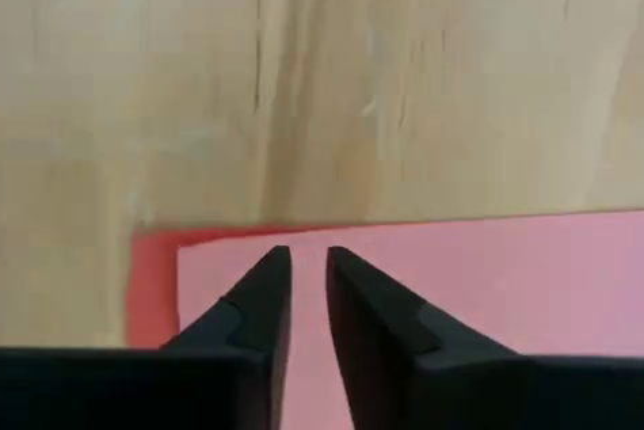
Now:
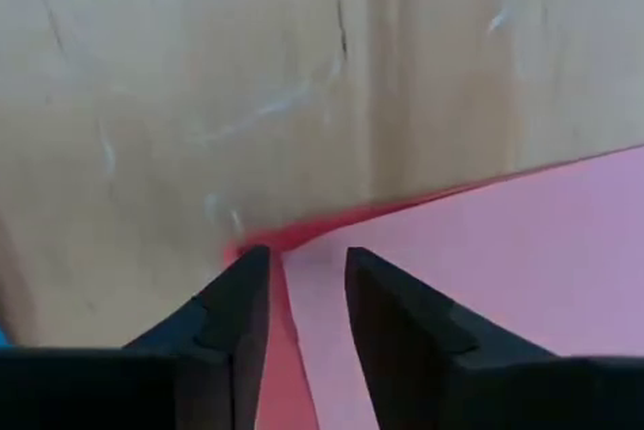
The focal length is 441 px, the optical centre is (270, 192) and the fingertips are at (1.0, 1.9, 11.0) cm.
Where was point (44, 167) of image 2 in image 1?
out of view
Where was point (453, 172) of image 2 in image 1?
[324, 212]
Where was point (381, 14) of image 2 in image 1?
[287, 88]
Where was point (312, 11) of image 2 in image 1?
[236, 75]
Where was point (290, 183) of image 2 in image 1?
[198, 195]
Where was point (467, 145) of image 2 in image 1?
[337, 194]
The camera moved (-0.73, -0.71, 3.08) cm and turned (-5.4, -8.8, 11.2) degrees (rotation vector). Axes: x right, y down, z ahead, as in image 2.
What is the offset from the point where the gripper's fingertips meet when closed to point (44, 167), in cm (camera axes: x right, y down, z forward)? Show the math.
Same point in image 1: out of view, so can't triangulate
Depth by eye ≈ 10.4 cm
Right of the camera = (x - centre x) * depth / focal length = (44 - 270) * 10.4 / 441 = -5.3 cm
Down from the camera = (y - centre y) * depth / focal length = (167 - 192) * 10.4 / 441 = -0.6 cm
From the fingertips = (right, down, depth) - fingertips = (-5.3, -0.6, 10.4) - (1.0, 1.9, 11.0) = (-6.3, -2.5, -0.6) cm
Would closing now pinch that exact spot? no
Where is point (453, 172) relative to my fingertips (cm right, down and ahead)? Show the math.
Same point in image 1: (324, 212)
Lens distortion: small
Corrected for the turn = (324, 212) rotated by (5.4, 8.8, -11.2) degrees = (393, 153)
Disparity in x = 393 - 453 = -60 px
Pixels from centre = 393 - 270 = 123 px
Depth = (focal length * move right - pixels from centre * move ahead) / disparity = (441 * (-0.73) - 123 * 3.08) / (-60) = (-321.93 - 378.84) / (-60) = -700.77 / (-60) = 11.7 cm
Right of the camera = (x - centre x) * depth / focal length = (453 - 270) * 11.7 / 441 = 4.9 cm
Down from the camera = (y - centre y) * depth / focal length = (172 - 192) * 11.7 / 441 = -0.5 cm
From the fingertips = (right, down, depth) - fingertips = (4.9, -0.5, 11.7) - (1.0, 1.9, 11.0) = (3.9, -2.4, 0.7) cm
Would closing now pinch that exact spot? no
